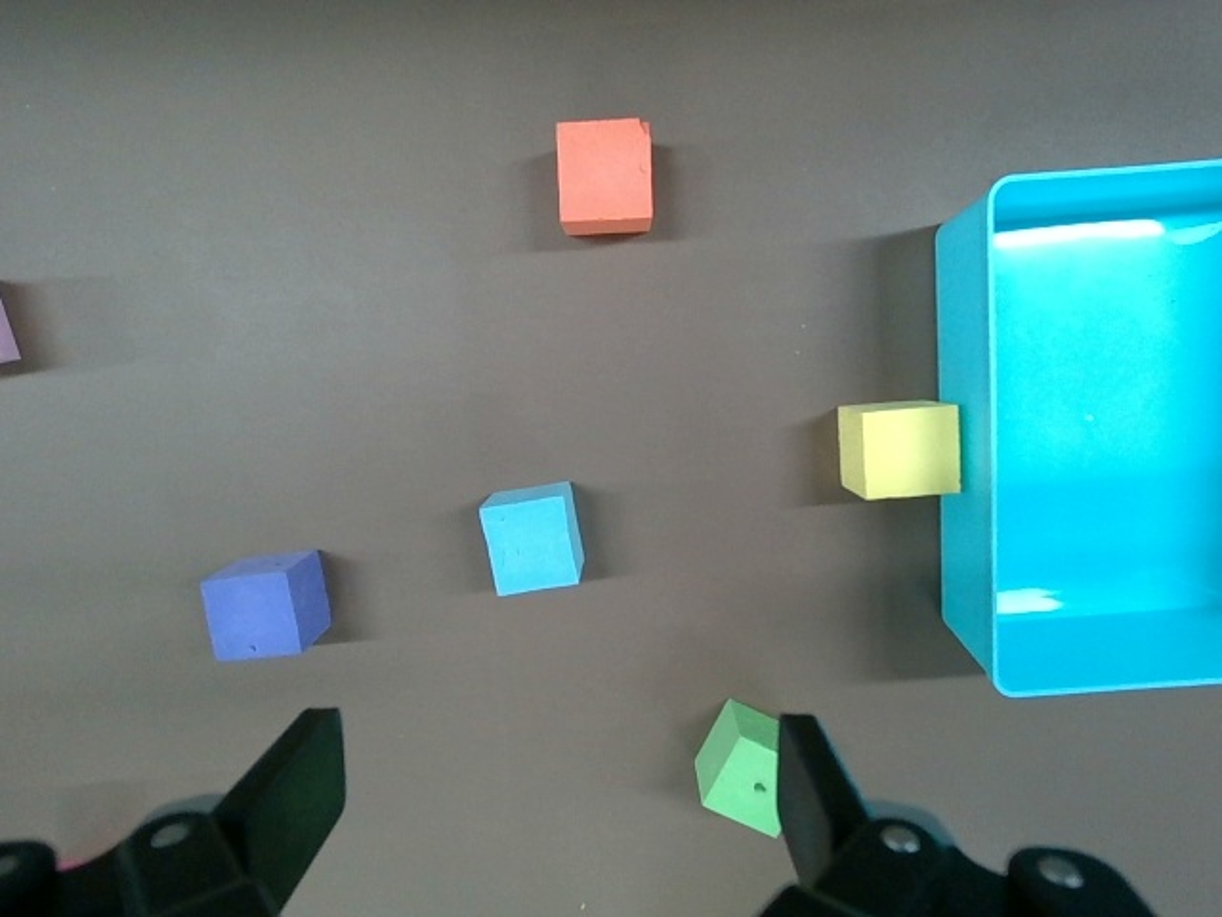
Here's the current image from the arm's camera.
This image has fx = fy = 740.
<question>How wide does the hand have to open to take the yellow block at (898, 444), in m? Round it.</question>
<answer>Approx. 0.08m</answer>
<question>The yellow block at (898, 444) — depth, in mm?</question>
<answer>Approx. 485mm</answer>
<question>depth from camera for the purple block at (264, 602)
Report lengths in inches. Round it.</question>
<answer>Approx. 20in</answer>
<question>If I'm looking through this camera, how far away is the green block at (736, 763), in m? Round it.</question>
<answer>Approx. 0.52m</answer>
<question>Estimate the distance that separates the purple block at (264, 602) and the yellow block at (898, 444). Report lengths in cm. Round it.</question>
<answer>Approx. 44cm</answer>
